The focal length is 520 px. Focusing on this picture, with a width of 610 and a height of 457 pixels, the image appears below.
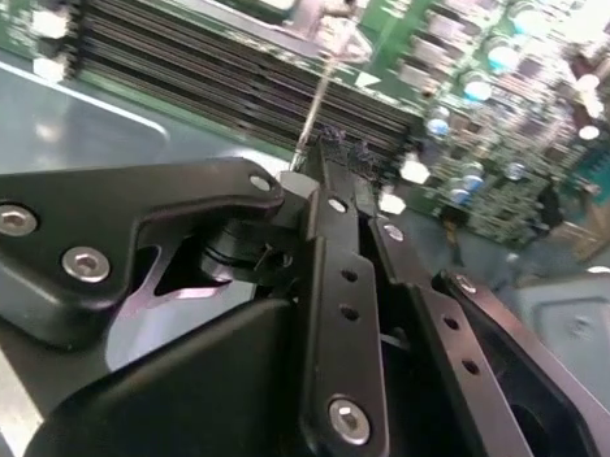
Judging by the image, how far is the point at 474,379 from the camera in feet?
0.266

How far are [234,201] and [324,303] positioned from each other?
0.032 meters

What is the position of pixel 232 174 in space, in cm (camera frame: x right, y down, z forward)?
(-1.5, -1.1, 10.9)

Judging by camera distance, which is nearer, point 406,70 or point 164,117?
point 406,70

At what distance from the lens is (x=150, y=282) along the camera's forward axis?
0.096 m

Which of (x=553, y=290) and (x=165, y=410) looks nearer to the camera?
(x=165, y=410)

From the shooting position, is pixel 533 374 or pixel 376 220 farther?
pixel 376 220

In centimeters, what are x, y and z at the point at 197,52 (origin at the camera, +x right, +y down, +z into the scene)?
(-4.2, -6.8, 19.6)

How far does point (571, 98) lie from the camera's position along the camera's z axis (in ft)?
0.621

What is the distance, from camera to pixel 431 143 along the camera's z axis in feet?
0.648

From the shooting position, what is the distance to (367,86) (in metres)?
0.198

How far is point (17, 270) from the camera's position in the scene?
6.5 cm

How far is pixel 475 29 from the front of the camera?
0.175 metres

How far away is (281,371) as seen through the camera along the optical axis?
75mm

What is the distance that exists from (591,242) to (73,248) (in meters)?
0.197

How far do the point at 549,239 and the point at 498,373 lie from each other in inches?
4.81

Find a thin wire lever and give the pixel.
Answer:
(320, 90)
